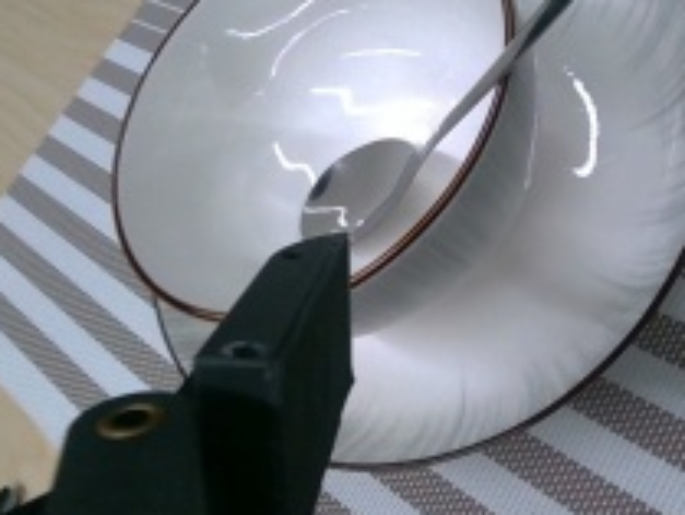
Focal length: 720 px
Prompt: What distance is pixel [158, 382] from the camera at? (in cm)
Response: 26.7 centimeters

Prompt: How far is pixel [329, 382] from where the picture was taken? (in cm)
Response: 9.0 centimeters

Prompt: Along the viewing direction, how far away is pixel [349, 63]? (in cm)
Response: 21.3 centimeters

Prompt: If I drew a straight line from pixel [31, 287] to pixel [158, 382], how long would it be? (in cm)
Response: 9.4 centimeters

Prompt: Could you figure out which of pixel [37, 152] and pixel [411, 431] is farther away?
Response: pixel [37, 152]

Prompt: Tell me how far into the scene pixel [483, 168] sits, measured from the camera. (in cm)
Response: 14.3 centimeters

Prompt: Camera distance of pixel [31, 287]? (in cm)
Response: 32.5 centimeters

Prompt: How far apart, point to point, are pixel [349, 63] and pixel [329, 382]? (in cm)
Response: 14.3 centimeters

